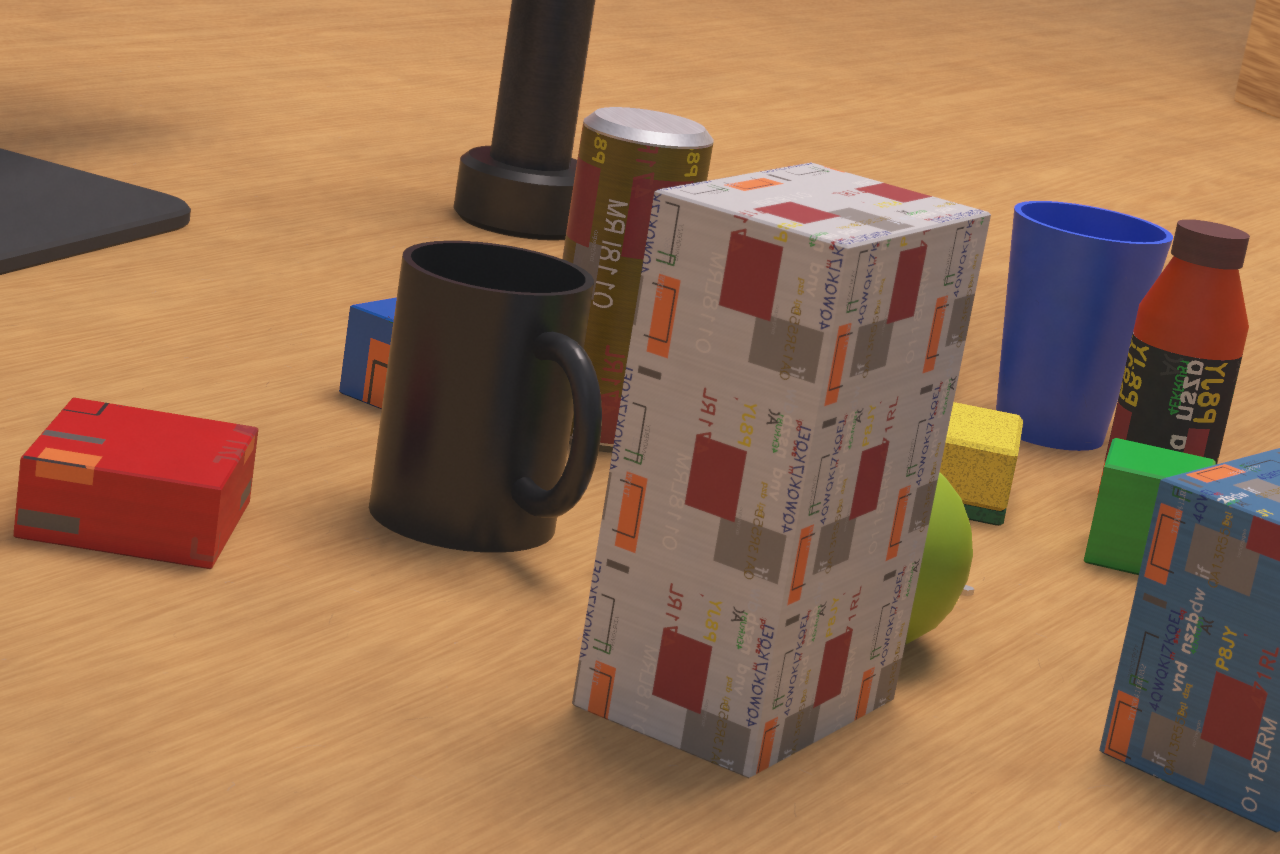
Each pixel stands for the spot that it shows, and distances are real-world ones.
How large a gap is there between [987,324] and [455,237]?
0.283 m

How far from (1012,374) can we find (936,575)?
32.1 cm

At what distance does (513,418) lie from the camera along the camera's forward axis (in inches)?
37.06

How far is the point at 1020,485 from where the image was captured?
113.4 centimetres

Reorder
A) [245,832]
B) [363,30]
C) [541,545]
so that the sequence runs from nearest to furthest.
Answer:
[245,832] < [541,545] < [363,30]

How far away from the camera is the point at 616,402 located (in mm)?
1078

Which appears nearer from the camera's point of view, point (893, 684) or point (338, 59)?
point (893, 684)

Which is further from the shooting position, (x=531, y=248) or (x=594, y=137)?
(x=531, y=248)

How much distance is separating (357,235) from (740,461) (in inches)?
24.22

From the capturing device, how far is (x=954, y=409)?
3.646ft

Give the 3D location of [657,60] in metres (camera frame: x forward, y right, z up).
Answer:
(2.030, 0.013, 0.279)

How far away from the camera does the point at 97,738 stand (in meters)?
0.762

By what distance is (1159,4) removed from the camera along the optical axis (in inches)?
114.04

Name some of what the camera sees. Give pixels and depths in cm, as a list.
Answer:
- bottle [1187, 345]: 109.2 cm

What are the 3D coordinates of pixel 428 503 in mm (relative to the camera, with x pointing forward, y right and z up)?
(950, -75, -27)

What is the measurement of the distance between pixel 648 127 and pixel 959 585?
25.1cm

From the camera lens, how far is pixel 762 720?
2.625 ft

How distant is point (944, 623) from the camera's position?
3.149 feet
